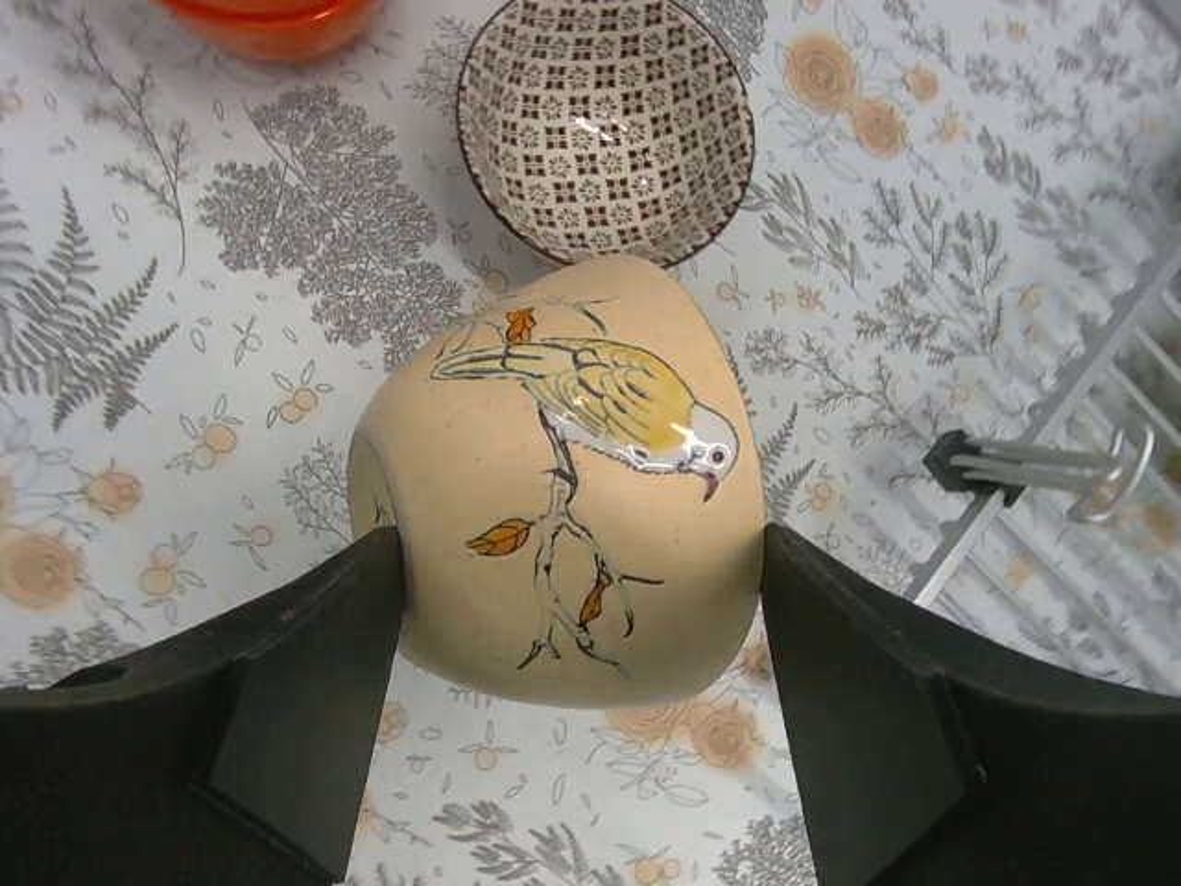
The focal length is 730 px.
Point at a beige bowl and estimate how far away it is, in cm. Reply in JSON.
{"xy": [560, 460], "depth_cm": 13.2}
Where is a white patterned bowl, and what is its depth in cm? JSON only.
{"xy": [609, 124], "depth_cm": 32.2}
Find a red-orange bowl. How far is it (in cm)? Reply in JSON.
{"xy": [309, 35], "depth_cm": 26.2}
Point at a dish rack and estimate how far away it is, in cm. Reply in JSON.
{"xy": [1104, 580], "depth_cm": 37.7}
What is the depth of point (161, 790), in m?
0.064
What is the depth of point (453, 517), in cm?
13.5
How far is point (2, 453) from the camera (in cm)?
27.6
